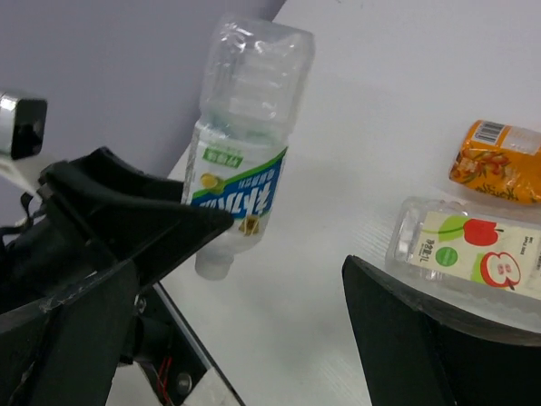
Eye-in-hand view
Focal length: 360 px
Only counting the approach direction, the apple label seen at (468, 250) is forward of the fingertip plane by 8.4 cm.
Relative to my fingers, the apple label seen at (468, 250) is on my right.
